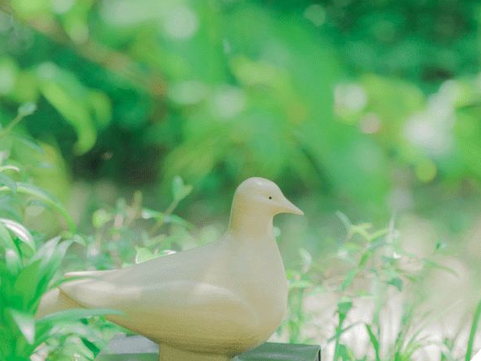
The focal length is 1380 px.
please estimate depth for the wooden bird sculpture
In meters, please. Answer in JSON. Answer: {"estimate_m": 1.45}
